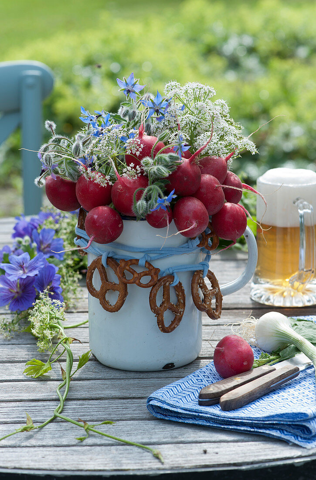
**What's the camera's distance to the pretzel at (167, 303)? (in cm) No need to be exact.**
It's 86 cm away.

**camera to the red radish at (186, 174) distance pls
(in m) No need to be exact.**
Somewhere near 0.82 m.

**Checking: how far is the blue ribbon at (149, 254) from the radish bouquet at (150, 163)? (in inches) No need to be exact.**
~4 in

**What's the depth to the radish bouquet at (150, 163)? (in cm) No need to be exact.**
Roughly 80 cm.

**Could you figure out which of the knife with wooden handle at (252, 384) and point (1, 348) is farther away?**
Point (1, 348).

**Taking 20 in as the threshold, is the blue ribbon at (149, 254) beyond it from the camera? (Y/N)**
Y

